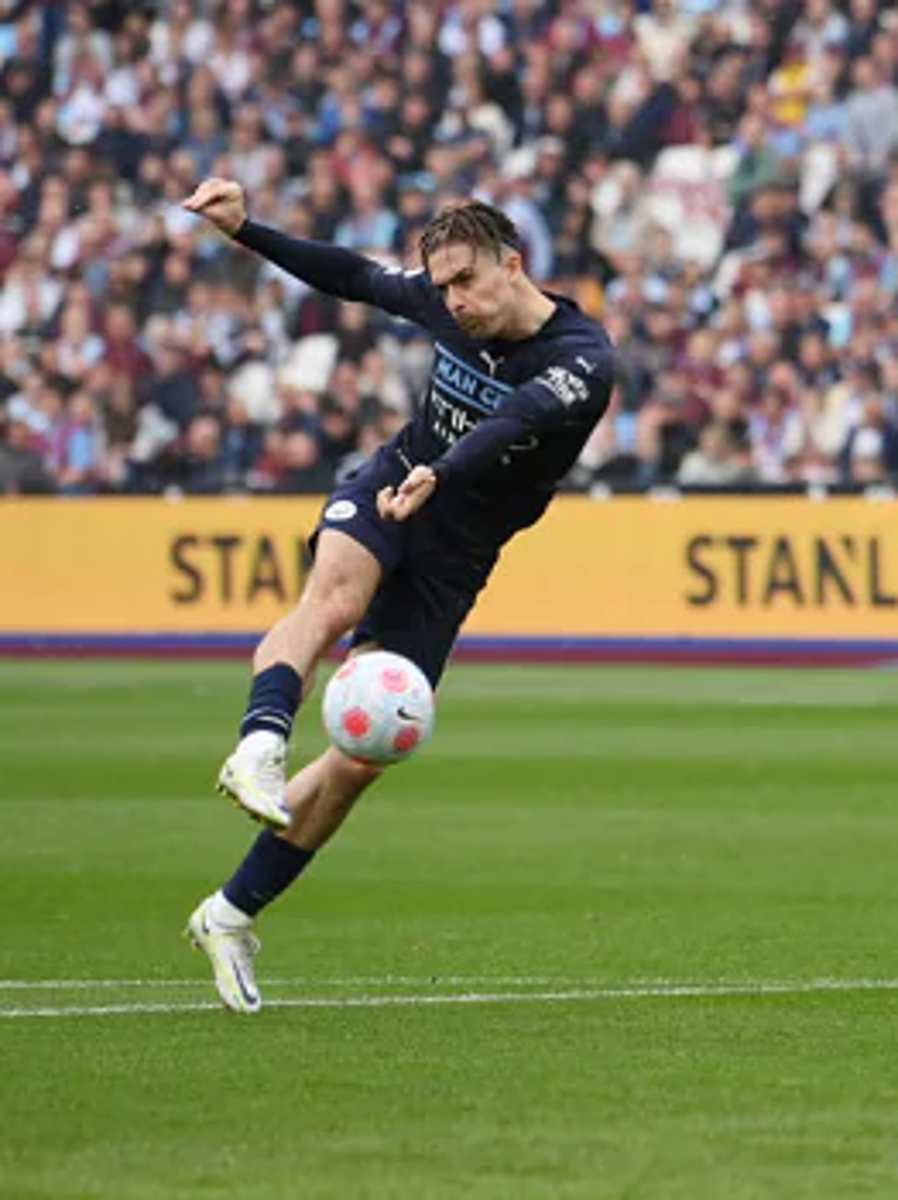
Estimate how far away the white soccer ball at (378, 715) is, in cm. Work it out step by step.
Opposite edges: (379, 651), (379, 766)
Physical span ≈ 31.1 cm
Span in pixels = 766 - 651 = 115 px
Focal length ≈ 7090 px
Distance from the camera = focal length × physical span / span in pixels = 7090 × 31.1 / 115 = 1917.4 cm
